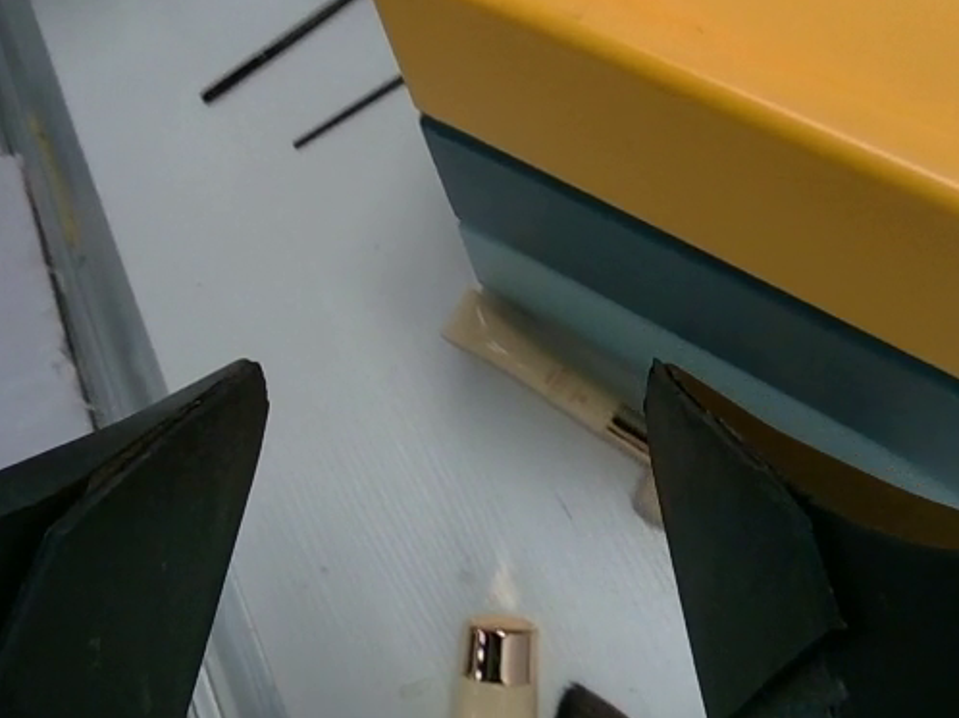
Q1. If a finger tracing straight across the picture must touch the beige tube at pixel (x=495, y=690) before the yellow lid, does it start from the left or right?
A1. left

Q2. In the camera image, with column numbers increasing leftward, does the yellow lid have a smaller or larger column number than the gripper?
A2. smaller

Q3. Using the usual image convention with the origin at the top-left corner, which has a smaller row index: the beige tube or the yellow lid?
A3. the yellow lid

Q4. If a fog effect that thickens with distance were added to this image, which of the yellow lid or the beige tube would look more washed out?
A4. the beige tube

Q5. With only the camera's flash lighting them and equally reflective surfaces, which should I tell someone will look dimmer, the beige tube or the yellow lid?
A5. the beige tube

